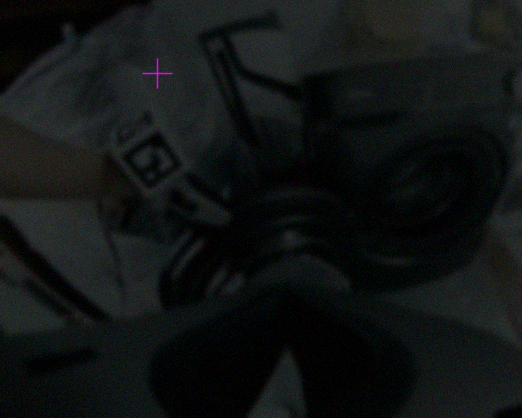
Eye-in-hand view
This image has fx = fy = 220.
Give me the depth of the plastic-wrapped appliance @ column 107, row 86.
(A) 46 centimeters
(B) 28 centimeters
B

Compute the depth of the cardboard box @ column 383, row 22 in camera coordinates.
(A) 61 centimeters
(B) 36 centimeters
A

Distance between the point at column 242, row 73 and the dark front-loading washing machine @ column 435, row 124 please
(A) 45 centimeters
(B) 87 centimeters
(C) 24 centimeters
B

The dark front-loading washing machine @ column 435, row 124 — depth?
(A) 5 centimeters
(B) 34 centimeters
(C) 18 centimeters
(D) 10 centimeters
B

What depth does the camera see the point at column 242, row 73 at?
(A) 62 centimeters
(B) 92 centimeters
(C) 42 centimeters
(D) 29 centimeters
B

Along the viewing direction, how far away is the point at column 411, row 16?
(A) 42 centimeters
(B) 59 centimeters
B

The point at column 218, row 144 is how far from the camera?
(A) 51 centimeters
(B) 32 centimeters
A

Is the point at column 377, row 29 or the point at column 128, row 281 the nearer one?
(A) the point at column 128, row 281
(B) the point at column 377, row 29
A

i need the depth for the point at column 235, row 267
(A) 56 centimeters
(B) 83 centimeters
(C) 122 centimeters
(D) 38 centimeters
D

